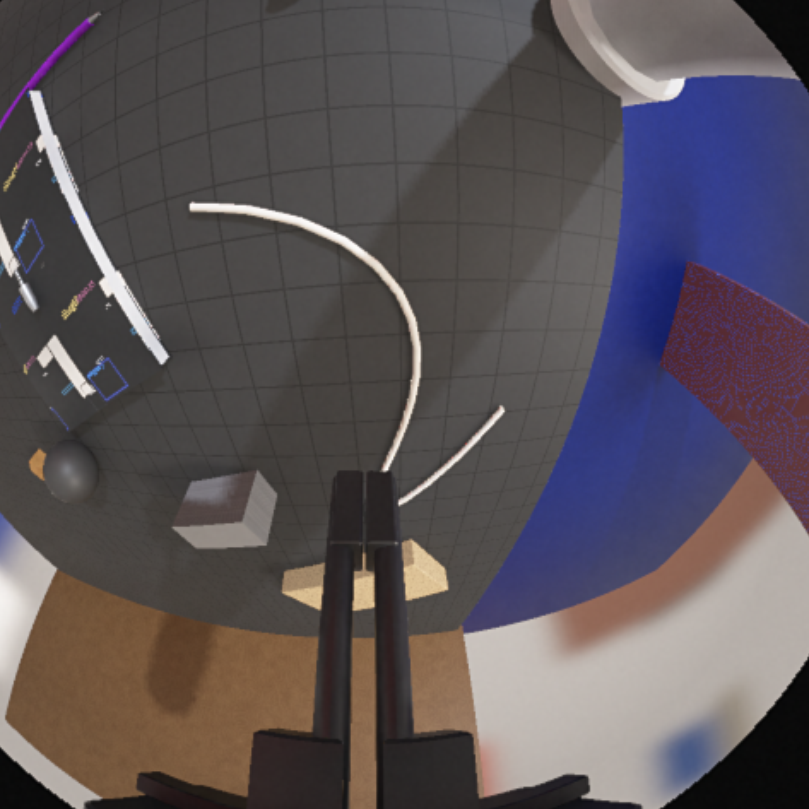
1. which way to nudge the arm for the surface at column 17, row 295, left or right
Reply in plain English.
The answer is left.
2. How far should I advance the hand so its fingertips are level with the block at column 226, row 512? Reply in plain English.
That'd be 4.8 cm.
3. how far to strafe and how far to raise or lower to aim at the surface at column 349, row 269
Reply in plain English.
Jog 0.8 cm to the left and 5.4 cm up.
